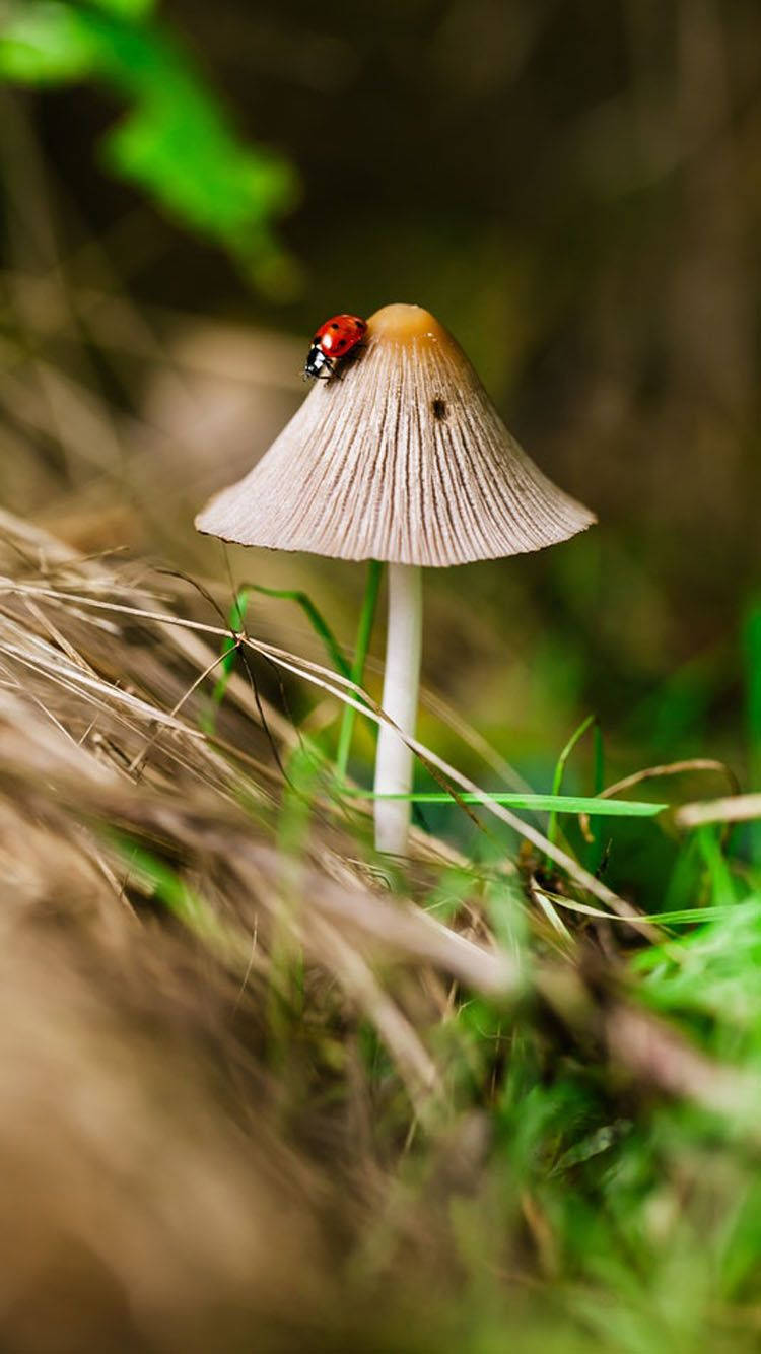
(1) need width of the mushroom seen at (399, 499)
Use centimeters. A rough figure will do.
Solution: 3 cm
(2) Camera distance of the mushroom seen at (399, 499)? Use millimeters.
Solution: 124 mm
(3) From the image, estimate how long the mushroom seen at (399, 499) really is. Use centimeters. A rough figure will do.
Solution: 5 cm
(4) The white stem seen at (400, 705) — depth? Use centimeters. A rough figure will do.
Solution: 14 cm
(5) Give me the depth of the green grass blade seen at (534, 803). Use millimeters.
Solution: 124 mm
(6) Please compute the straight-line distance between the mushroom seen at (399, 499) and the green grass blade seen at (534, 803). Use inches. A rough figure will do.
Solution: 1 in
